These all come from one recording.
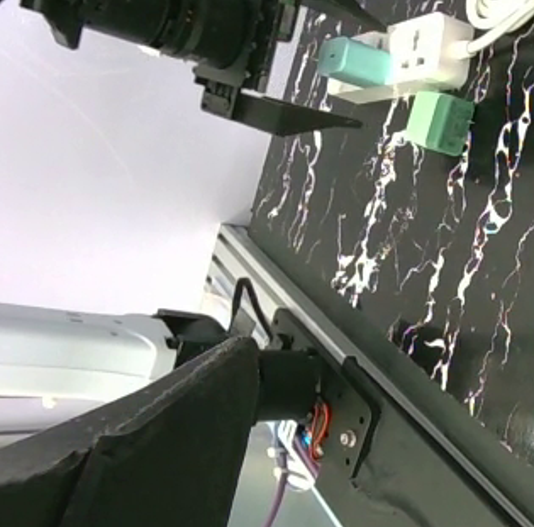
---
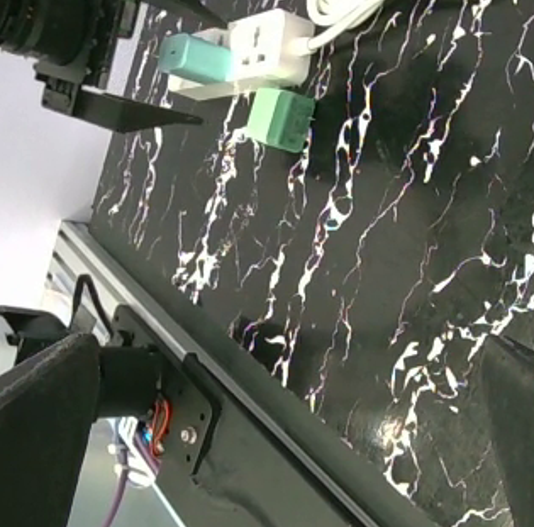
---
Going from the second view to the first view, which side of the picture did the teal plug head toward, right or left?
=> right
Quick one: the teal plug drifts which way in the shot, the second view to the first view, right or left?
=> right
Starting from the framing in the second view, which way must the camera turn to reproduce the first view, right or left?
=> left
